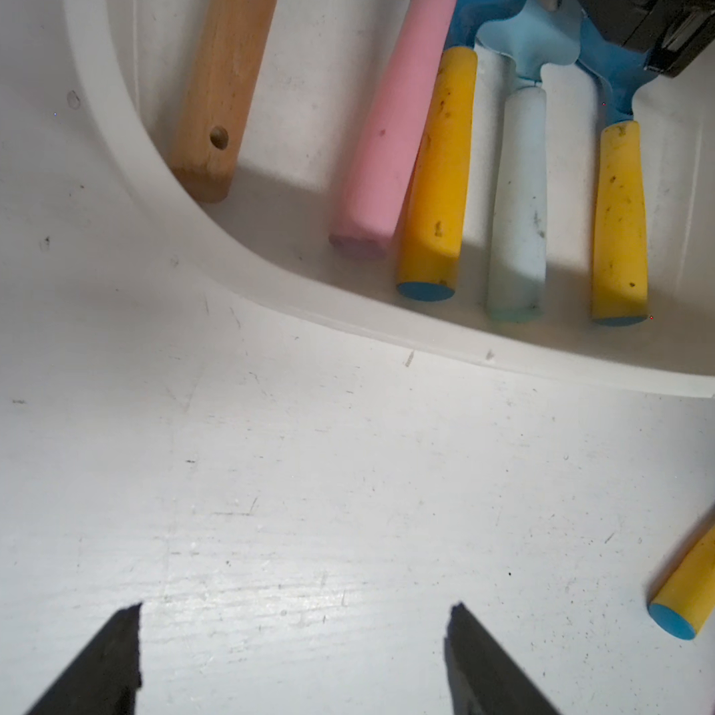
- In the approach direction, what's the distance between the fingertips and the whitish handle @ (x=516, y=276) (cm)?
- around 15 cm
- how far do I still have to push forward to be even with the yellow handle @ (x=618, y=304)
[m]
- around 0.17 m
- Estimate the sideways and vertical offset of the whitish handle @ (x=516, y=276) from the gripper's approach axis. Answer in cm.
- right: 11 cm, up: 3 cm
